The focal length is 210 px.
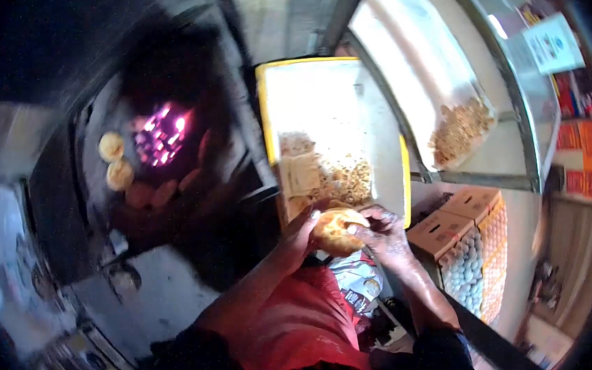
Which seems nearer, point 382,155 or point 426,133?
point 426,133

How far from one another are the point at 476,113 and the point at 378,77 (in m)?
0.435

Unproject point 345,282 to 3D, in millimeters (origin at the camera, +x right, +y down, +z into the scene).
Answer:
(268, 523, 1040)

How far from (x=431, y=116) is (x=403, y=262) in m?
0.478

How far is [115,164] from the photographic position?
49.8 cm

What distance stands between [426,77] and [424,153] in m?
0.269

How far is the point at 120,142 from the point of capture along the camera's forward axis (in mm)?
519

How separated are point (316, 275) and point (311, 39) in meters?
0.783

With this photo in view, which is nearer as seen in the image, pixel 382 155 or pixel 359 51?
pixel 359 51

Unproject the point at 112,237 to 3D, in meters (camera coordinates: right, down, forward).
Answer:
(-0.574, 0.169, 0.469)

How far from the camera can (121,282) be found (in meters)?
0.950

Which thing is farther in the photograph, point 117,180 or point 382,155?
point 382,155

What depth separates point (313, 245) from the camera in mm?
406

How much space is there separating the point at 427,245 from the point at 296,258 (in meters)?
0.836

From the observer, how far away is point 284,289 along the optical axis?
0.583 meters

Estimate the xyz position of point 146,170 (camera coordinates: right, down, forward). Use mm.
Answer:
(-471, -42, 554)

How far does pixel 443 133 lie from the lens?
1.822 feet

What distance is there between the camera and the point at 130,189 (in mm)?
528

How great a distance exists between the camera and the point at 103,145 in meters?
0.476

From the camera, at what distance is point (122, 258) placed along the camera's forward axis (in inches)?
36.91

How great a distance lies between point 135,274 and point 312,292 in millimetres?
1161
